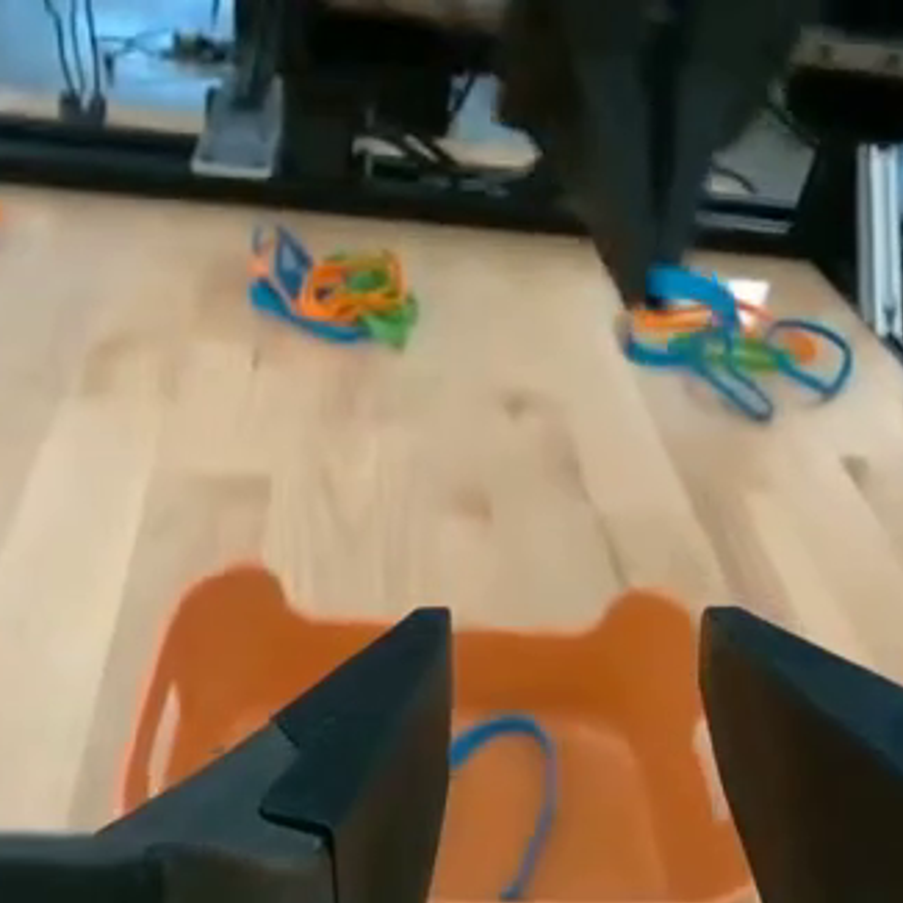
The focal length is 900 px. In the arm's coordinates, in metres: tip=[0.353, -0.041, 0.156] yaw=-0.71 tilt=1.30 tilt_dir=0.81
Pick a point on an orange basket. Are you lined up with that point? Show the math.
Orange basket: pixel (641, 871)
Going straight down, the gripper lands: below the picture
Offset right in the picture ≈ 0.055 m
Offset up in the picture ≈ 0.071 m
Picture right, in the arm's axes = (cos(yaw), sin(yaw)) = (cos(-0.71), sin(-0.71)) = (0.758, -0.652)
Picture up, in the arm's axes = (-sin(yaw), cos(yaw)) = (0.652, 0.758)
Move = offset right × picture right + offset up × picture up = 0.055 × (0.758, -0.652) + 0.071 × (0.652, 0.758) = (0.088, 0.018) m
Goal = tip + move = (0.353, -0.041) + (0.088, 0.018) = (0.441, -0.023) m
Distance to move = √(0.088² + 0.018²) = 0.090 m
Lined up (within 0.02 m)? 0.090 ≥ 0.02, so no
